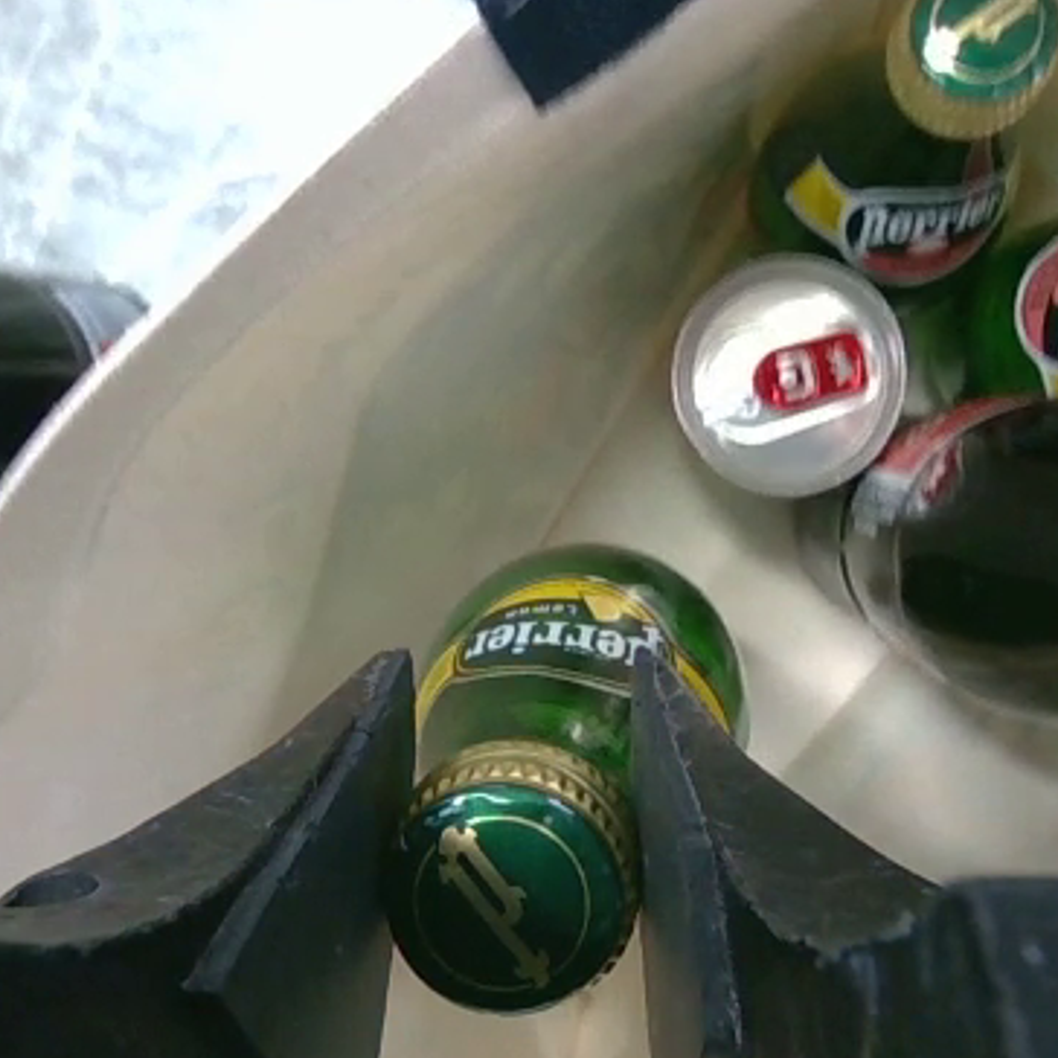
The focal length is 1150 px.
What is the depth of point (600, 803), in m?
0.094
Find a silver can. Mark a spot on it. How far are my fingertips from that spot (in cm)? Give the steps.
Where the fingertips would meet: pixel (518, 684), depth ≈ 14.9 cm
Silver can: pixel (792, 347), depth ≈ 25.2 cm
Ahead = object depth − fingertip depth = 25.2 − 14.9 = 10.3 cm
Right of the fingertips ≈ 5.7 cm
Down from the fingertips ≈ -6.2 cm
Straight-line distance = √(ahead² + right² + down²) = √(10.3² + 5.7² + (-6.2)²) = 13.3 cm
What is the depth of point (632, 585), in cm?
20.3
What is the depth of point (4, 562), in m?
0.159
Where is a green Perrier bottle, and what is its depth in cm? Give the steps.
Position in the image: (882, 172)
Opposite edges: (820, 75), (1013, 147)
Span in pixels = √((1013 − 820)² + (147 − 75)²) = 206 px
True span ≈ 4.5 cm
Distance = focal length × true span ÷ span in pixels = 1150 × 4.5 ÷ 206 = 25.1 cm
